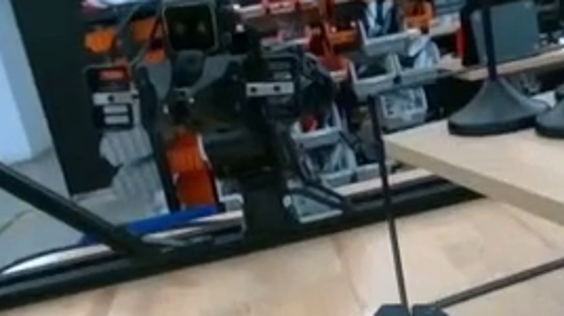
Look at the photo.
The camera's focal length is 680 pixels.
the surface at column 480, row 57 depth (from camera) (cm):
230
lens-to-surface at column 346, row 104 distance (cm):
244
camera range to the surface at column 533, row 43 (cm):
233
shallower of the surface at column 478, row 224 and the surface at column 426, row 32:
surface at column 478, row 224
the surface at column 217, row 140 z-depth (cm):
72
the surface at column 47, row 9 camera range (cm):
474
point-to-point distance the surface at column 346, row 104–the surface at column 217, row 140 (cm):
175
